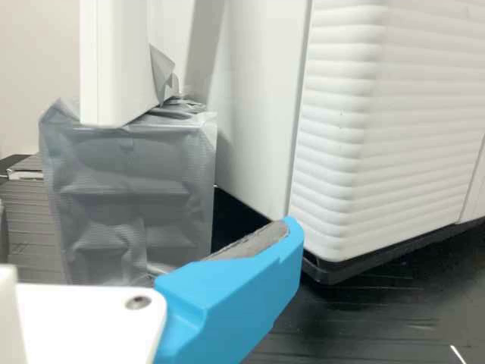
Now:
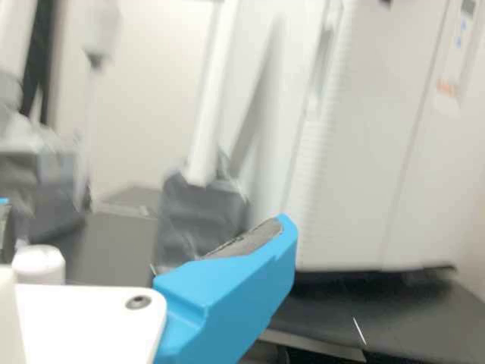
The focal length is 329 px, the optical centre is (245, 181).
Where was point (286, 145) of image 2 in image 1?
[286, 23]
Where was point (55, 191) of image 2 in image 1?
out of view
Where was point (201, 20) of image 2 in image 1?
out of view
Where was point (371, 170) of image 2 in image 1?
[466, 49]
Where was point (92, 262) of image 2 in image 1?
out of view
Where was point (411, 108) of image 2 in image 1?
out of view
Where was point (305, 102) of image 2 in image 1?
out of view
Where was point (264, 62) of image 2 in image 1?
out of view
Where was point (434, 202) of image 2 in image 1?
out of view
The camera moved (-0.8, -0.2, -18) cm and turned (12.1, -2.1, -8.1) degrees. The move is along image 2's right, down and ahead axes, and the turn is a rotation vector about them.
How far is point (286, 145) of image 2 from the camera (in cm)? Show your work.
Match in image 1: (286, 23)
Lens distortion: small
Corrected for the turn = (286, 23) rotated by (-12.1, 2.1, 8.1) degrees = (311, 108)
Shift in y = 108 − 145 = -37 px
Pixels from centre = 108 − 181 = -73 px
Depth = (focal length × move down − pixels from centre × move ahead) ÷ shift = (329 × (-0.2) − (-73) × (-18)) ÷ (-37) = (-65.8 − 1314) ÷ (-37) = -1379.8 ÷ (-37) = 37.3 cm
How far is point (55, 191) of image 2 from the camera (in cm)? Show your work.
Match in image 1: out of view, so can't triangulate
Estimated depth ≈ 41.5 cm
